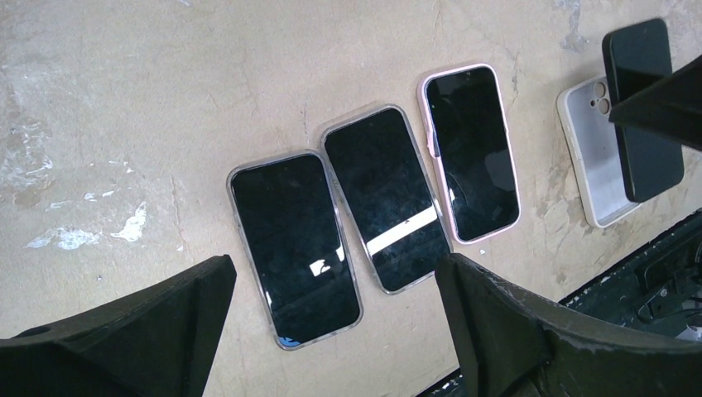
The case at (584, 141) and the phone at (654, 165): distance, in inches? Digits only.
3

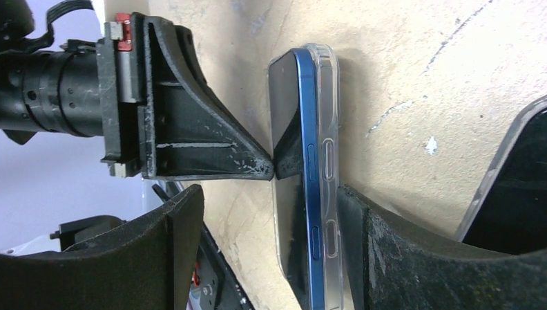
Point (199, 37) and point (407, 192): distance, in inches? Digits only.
10

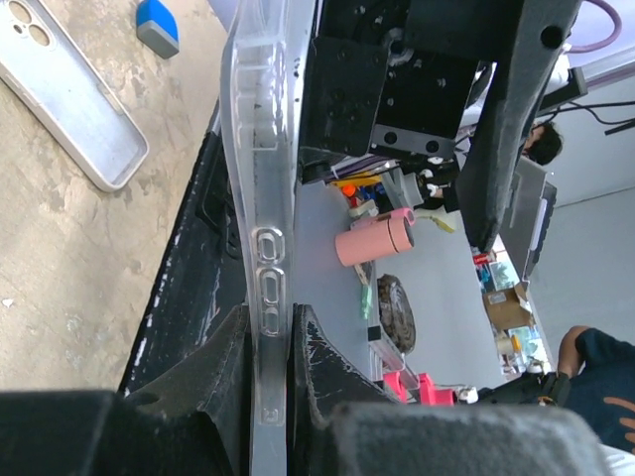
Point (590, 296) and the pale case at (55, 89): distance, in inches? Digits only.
129

